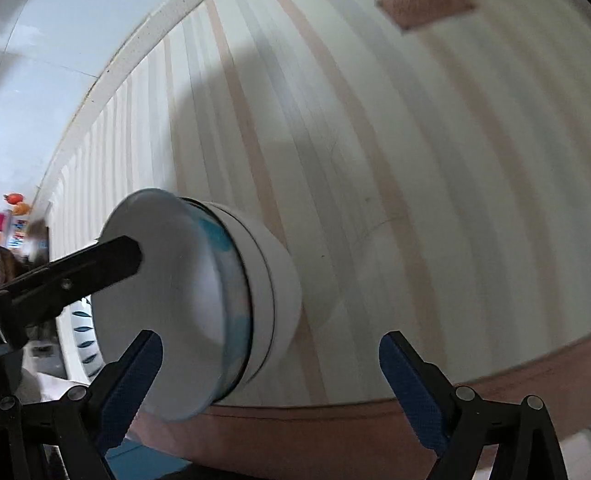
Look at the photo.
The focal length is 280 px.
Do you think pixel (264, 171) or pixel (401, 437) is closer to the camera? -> Pixel (401, 437).
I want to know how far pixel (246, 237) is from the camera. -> 12.8 centimeters.
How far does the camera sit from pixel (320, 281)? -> 17.4 centimeters.
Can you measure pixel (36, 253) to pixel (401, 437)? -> 99.3 centimeters.
